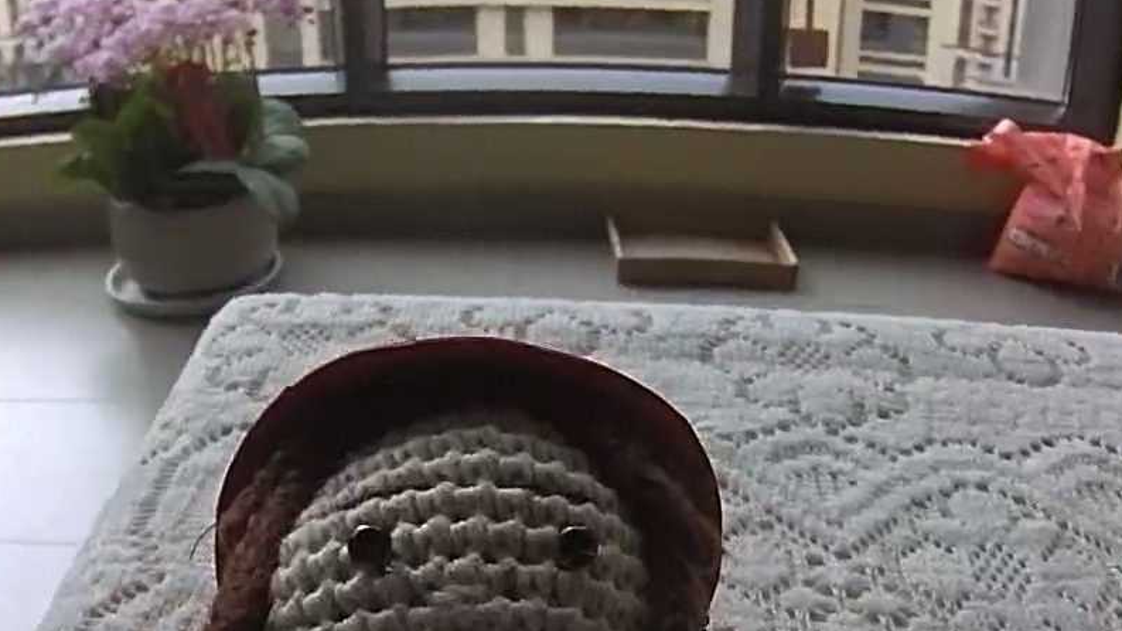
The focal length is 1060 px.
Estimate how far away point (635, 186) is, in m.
1.719
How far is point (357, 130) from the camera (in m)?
1.717
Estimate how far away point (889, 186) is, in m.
1.669
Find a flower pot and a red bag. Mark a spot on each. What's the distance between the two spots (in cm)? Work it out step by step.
Flower pot: pixel (215, 245), depth ≈ 150.2 cm
Red bag: pixel (1064, 232), depth ≈ 152.9 cm
Gap in the image plane ≈ 138.5 cm
Depth gap = 152.9 − 150.2 = 2.7 cm
Distance = √(gap in the image plane² + depth gap²) = √(138.5² + 2.7²) = 138.5 cm
